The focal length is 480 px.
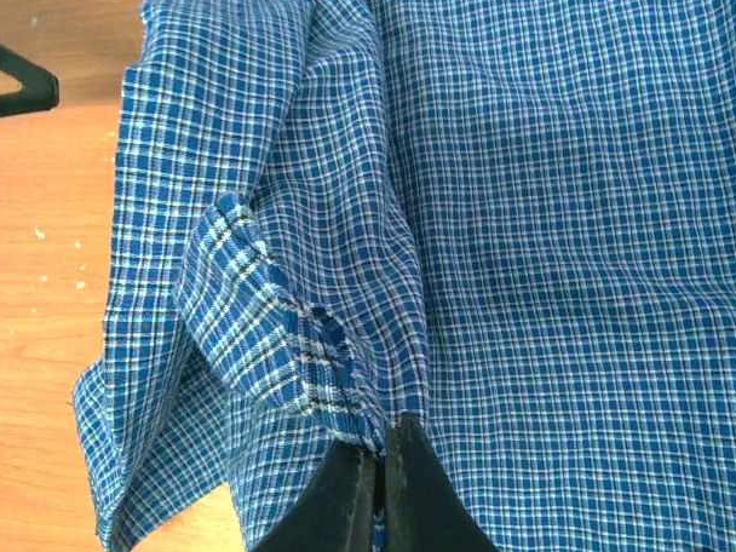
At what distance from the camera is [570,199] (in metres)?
0.228

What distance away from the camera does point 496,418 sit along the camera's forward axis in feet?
0.718

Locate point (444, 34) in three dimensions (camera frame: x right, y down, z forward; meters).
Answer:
(0.042, -0.131, 0.254)

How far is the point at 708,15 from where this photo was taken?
224 mm

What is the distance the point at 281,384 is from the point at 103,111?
11.63 inches

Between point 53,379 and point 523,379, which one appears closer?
point 523,379

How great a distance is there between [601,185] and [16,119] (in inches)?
14.98

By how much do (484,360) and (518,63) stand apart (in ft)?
0.509

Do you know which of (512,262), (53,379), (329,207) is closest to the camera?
(329,207)

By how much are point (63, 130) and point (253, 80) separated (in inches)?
8.35

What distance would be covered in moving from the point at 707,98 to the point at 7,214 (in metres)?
0.423

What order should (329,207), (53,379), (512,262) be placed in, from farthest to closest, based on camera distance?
(53,379) > (512,262) > (329,207)

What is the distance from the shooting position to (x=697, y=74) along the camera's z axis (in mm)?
223

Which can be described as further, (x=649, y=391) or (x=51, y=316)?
(x=51, y=316)

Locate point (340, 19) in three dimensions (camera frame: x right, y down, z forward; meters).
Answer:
(-0.013, -0.126, 0.231)

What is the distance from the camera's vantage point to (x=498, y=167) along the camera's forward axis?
23.7 cm

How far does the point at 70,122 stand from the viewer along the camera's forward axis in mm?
318

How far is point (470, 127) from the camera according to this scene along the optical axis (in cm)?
24.0

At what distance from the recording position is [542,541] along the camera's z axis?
0.682 ft

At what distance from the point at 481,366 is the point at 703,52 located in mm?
186

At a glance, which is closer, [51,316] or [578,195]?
[578,195]

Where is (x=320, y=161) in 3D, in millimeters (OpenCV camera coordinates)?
(-20, -49, 201)

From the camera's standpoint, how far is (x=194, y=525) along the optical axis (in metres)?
0.262
